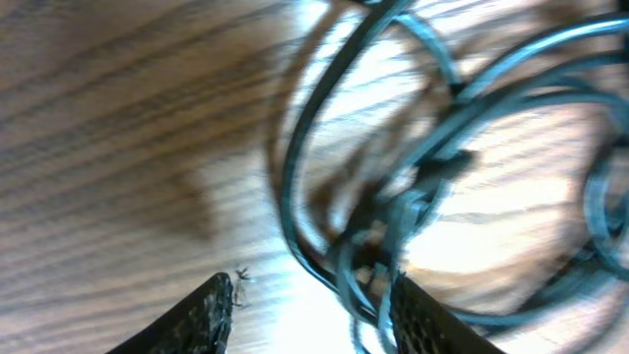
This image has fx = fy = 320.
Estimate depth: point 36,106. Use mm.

83 millimetres.

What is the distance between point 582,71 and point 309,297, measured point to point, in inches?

5.0 inches.

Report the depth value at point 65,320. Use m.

0.112 metres.

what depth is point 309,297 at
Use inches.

5.0 inches.

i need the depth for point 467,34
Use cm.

9.5 centimetres.

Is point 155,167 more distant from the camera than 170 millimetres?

No.

